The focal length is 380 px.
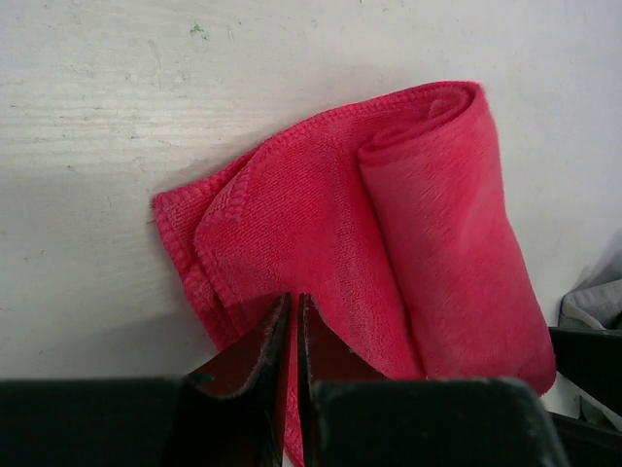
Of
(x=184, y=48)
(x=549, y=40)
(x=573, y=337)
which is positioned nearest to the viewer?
(x=184, y=48)

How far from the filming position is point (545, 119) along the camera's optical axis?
0.31 metres

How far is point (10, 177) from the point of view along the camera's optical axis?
0.11 meters

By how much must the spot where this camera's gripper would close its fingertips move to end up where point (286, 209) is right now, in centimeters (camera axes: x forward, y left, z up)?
(0.6, 0.4, 3.5)

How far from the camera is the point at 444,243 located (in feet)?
0.52

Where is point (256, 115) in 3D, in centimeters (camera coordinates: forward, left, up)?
(15.4, 2.5, 4.9)

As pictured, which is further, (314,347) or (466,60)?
(466,60)

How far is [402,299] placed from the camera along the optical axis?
18.9 cm

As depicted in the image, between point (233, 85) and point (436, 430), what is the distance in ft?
0.47

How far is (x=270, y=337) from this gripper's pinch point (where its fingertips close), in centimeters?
4.9

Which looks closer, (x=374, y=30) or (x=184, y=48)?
(x=184, y=48)

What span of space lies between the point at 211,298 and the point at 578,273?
1.299 ft

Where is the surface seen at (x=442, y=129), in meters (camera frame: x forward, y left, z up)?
(0.145, -0.048, 0.041)

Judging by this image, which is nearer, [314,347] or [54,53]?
[314,347]

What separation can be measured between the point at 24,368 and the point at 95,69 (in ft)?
0.31

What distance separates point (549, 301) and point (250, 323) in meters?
0.32

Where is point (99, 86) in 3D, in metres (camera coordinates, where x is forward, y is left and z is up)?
(0.120, 0.070, 0.048)

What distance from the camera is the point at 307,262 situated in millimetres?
162

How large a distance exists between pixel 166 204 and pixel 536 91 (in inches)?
11.59

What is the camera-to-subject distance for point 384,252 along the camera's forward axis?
7.30 inches

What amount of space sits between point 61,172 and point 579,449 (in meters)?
0.20

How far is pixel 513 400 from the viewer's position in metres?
0.03

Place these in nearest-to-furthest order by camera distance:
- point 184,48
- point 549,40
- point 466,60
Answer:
point 184,48 → point 466,60 → point 549,40

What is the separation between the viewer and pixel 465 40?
232mm

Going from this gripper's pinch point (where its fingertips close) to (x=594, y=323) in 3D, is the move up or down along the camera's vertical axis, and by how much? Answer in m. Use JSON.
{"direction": "down", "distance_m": 0.054}

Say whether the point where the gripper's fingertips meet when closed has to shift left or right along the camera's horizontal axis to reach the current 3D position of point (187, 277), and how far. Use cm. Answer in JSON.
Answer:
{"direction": "left", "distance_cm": 3.8}

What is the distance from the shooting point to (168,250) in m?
0.13
